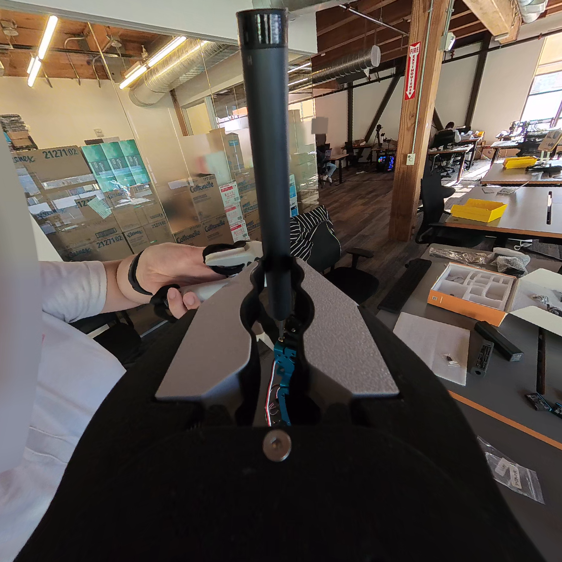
The blue metal bracket at (284, 359) sits 8.2 inches from the camera.
The office chair at (316, 243) lies at a distance from the spot at (4, 19) of about 173.5 inches.
By my estimate, the white foam sheet at (431, 346) is 39.2 inches from the camera.
The office chair at (316, 243) appears at a camera distance of 74.5 inches.
